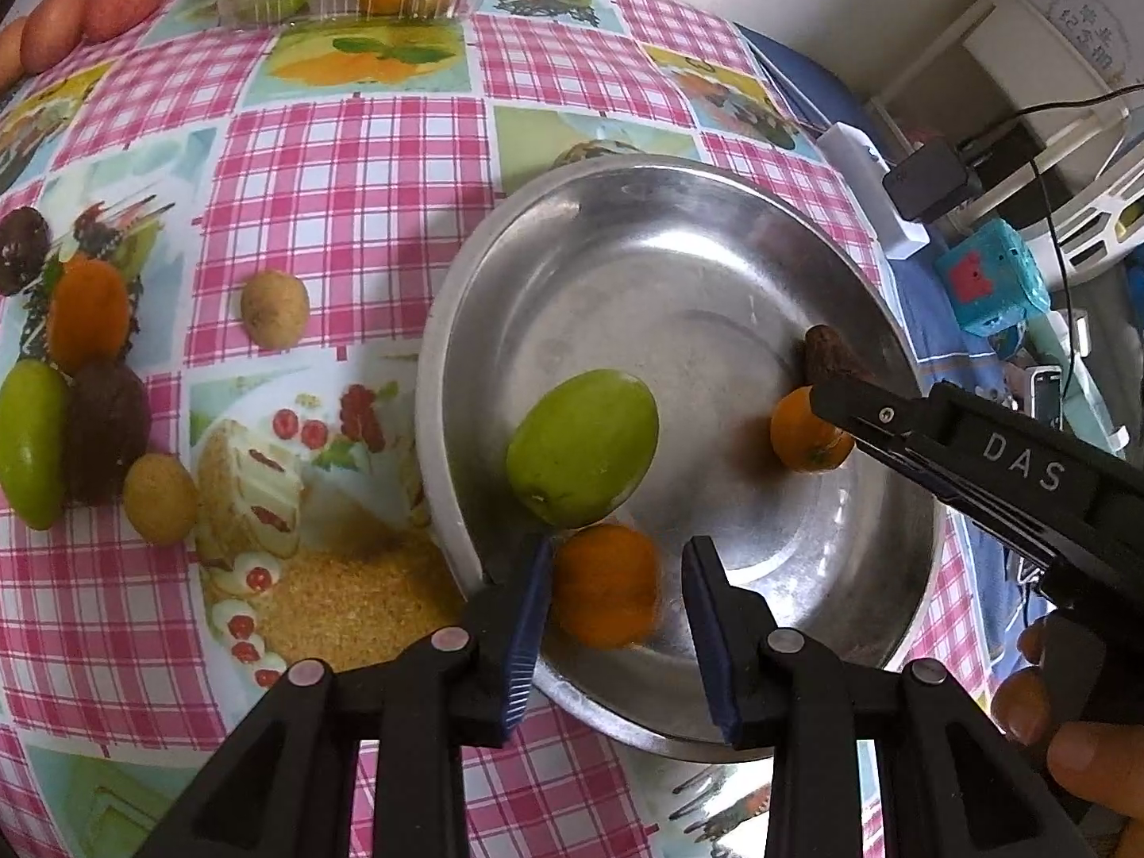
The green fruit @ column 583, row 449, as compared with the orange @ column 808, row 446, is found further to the left in the image.
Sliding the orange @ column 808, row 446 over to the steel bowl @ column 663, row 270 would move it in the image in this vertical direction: up.
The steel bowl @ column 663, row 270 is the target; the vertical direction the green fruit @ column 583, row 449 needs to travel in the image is up.
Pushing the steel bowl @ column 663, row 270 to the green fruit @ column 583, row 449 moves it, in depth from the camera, closer
